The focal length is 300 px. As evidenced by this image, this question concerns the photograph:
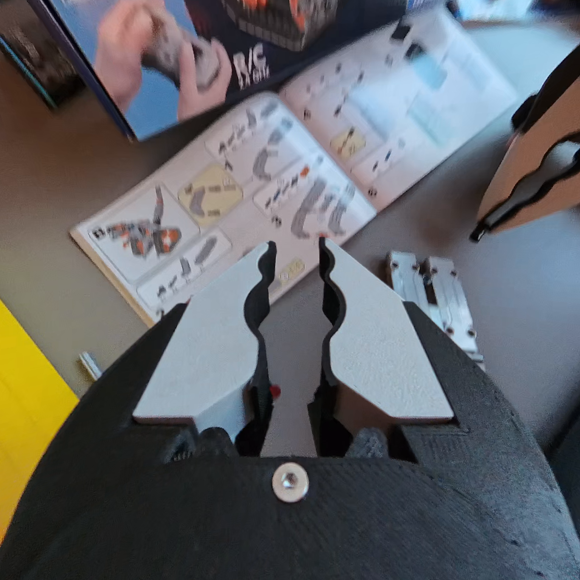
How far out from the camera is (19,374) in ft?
0.55

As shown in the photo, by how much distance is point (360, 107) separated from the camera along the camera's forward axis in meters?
0.23

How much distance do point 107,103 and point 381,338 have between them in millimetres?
192

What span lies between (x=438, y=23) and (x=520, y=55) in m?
0.08

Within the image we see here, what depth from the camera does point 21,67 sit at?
19.9cm

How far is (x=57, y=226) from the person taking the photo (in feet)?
0.68

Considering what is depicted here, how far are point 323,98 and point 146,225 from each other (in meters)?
0.16

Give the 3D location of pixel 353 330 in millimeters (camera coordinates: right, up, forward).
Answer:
(18, -11, 85)

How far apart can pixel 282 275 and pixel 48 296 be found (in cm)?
15.3

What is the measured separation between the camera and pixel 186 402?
69mm

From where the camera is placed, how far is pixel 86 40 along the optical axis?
0.15 m

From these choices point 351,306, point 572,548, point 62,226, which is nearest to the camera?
point 572,548

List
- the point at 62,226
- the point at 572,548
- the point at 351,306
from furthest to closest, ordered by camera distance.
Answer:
the point at 62,226, the point at 351,306, the point at 572,548

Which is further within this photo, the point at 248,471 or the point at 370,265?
the point at 370,265

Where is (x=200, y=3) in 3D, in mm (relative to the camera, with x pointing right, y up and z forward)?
(-47, 155, 155)

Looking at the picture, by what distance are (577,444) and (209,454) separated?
282 mm

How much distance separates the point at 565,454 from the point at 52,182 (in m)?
0.41

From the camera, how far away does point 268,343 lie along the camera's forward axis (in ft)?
0.72

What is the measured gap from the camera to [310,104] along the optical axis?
22.8cm

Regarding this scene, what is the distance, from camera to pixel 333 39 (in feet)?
0.66

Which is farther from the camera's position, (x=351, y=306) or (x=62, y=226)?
(x=62, y=226)

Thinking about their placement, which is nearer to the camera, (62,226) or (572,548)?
(572,548)

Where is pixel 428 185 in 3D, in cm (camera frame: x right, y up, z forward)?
(11.5, 8.7, 24.2)
